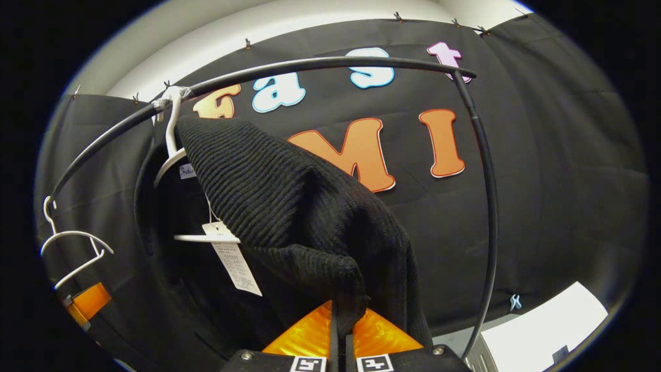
the spot at pixel (464, 322) depth estimate: 0.810 meters
sensor-to-spot at pixel (299, 81) distance: 0.850 meters
the spot at pixel (286, 105) z-depth: 0.859 meters
the spot at pixel (314, 260) depth from viewpoint: 0.100 meters
